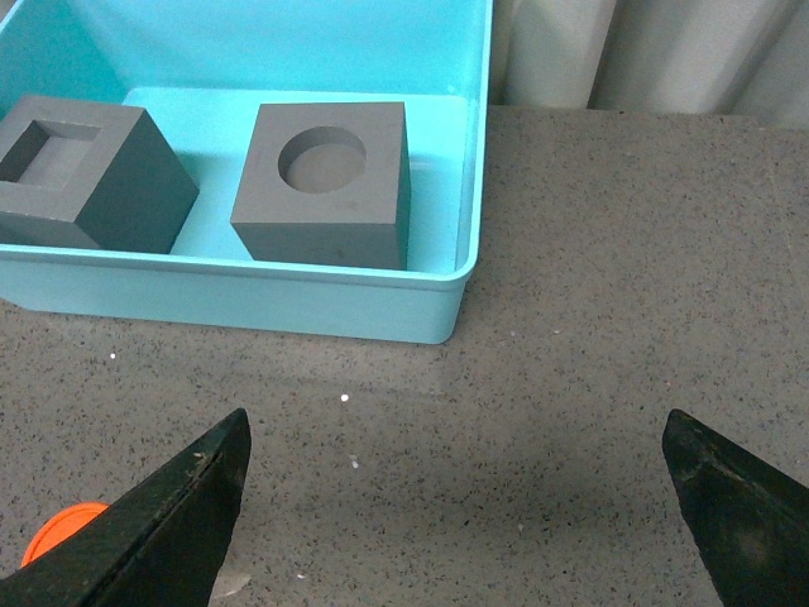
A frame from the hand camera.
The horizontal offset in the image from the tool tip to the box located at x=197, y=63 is 18.0 cm left.
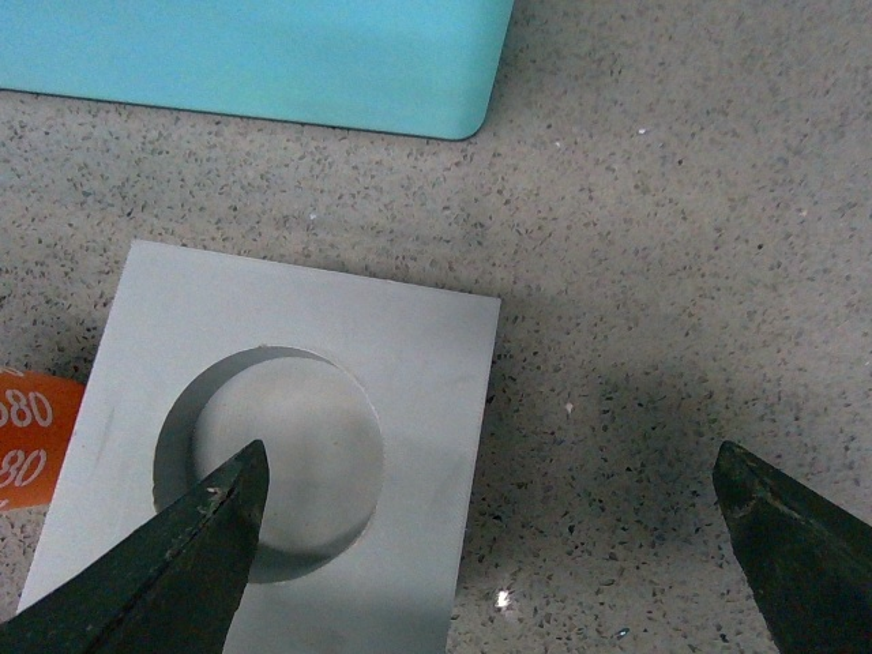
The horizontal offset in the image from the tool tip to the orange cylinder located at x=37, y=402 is 13.1 cm left.
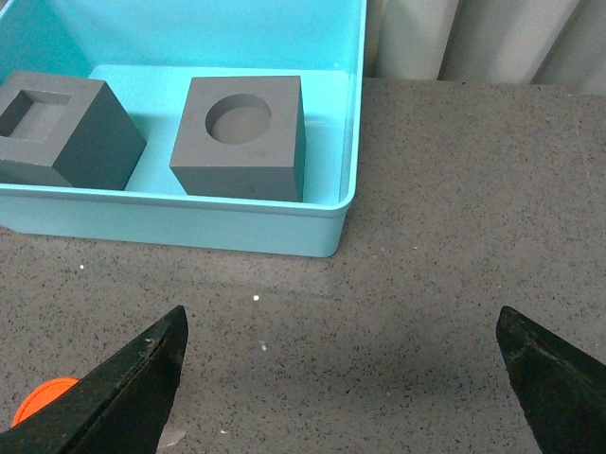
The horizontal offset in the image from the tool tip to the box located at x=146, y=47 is 18.2 cm left.
